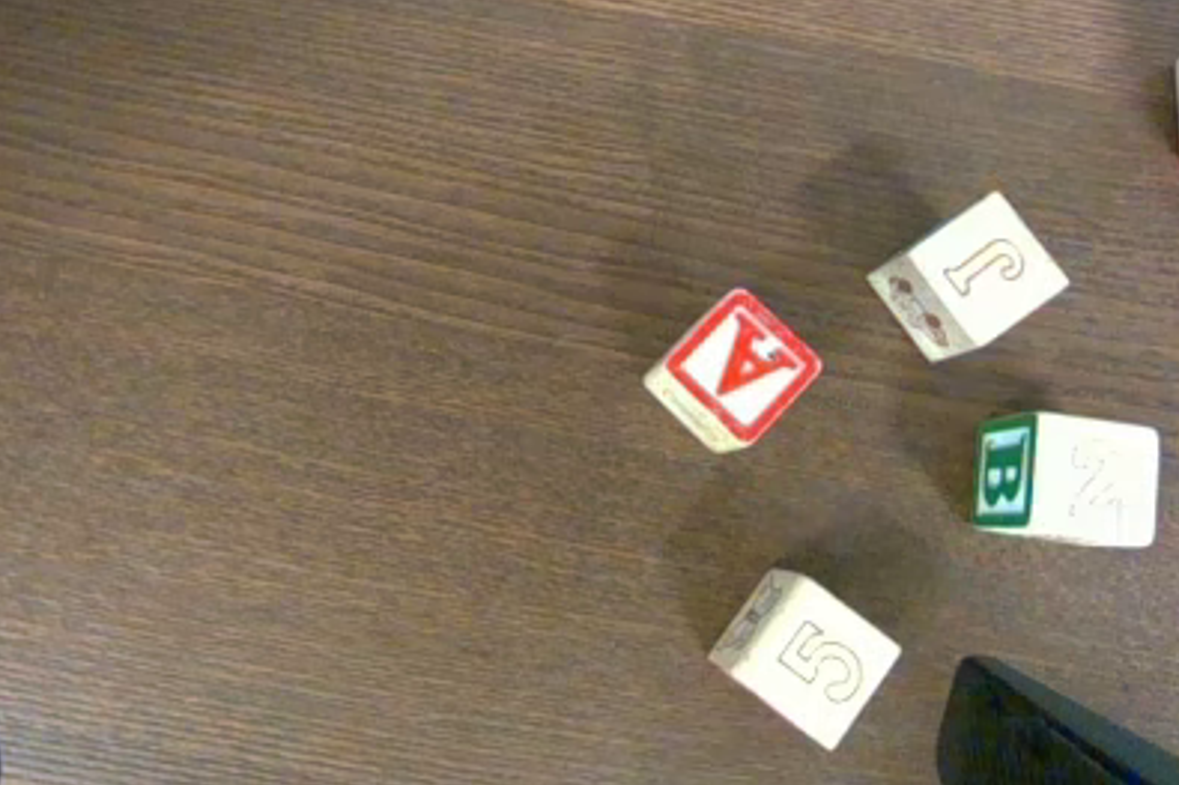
How wide is the pale block at column 741, row 368, so I know how far to open the claw (millimetres)? Tell me briefly.
Somewhere near 36 mm.
Please tell me the depth of the faintly marked block at column 971, row 279 as seen from the camera. (Unit: millimetres) Tell me briefly.
It's 246 mm away.
How much distance separates the camera from the pale block at column 741, row 368 (millimetres)? Tell me briefly.
243 mm.
